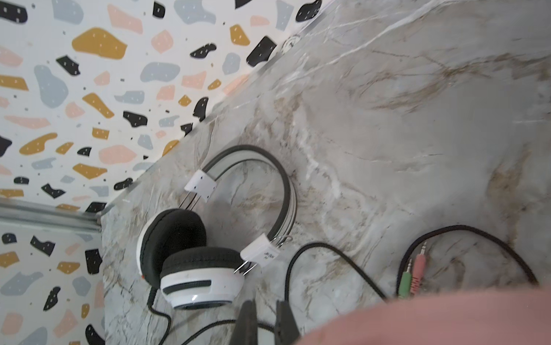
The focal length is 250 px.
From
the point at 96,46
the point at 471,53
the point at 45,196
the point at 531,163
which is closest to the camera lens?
the point at 531,163

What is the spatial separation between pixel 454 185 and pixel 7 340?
669 millimetres

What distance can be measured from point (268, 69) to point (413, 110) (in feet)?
0.79

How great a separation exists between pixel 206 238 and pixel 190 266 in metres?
0.12

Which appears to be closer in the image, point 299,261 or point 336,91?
point 299,261

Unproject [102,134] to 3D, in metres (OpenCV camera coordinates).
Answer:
(-0.314, -0.063, 0.440)

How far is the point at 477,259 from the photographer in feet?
0.73

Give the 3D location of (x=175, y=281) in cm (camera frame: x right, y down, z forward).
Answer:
(-10.7, 10.9, 25.9)

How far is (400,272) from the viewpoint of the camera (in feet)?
0.81

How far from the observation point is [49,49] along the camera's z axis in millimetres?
320

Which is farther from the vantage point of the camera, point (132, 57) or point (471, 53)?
point (132, 57)

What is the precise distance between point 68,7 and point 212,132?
0.24 m

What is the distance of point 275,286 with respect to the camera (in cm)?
30.7

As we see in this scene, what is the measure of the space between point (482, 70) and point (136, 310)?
1.879ft

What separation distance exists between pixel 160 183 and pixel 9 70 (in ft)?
0.82

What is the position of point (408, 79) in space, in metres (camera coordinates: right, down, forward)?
(0.159, -0.104, 0.303)

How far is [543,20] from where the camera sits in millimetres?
255

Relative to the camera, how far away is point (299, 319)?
0.28m

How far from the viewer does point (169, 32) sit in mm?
364

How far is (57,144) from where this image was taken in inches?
16.44

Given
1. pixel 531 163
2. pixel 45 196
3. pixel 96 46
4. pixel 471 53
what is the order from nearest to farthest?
pixel 531 163
pixel 471 53
pixel 96 46
pixel 45 196

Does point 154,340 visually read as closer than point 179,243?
No

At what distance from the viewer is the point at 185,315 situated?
0.36 meters
